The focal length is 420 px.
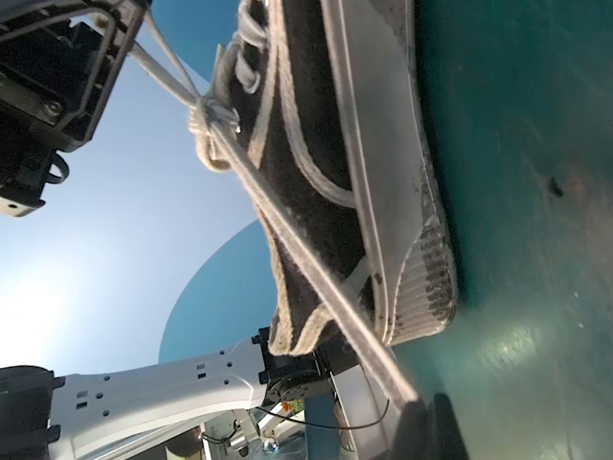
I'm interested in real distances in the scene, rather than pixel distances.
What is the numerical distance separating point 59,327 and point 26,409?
461mm

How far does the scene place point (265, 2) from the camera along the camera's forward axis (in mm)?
144

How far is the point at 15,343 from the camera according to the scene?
91.6 cm

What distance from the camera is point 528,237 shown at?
0.112 meters

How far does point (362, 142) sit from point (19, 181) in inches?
6.54

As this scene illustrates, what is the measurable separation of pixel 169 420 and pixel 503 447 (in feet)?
1.317

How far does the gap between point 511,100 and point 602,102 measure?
3.1 cm

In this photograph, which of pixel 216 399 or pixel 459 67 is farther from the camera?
pixel 216 399

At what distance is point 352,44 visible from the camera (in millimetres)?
127

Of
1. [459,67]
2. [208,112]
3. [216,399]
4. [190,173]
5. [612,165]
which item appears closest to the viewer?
[612,165]

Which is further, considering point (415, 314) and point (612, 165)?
point (415, 314)

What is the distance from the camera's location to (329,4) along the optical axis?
120 millimetres

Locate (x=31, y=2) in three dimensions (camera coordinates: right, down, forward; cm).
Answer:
(-10.0, -8.1, 18.3)

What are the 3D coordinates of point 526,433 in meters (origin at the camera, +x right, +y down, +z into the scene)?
(0.090, 0.079, 0.163)

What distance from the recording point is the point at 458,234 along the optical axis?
0.545 ft

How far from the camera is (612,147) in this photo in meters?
0.071

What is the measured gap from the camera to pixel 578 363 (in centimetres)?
10.8

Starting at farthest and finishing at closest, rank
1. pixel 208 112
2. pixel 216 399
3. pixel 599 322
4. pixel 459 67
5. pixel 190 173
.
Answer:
pixel 190 173
pixel 216 399
pixel 208 112
pixel 459 67
pixel 599 322

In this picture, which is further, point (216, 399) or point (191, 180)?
point (191, 180)

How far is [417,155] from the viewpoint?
0.152 m

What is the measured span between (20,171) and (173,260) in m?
0.667

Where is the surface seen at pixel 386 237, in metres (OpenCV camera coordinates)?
(0.032, 0.002, 0.159)

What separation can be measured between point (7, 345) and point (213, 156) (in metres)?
0.896
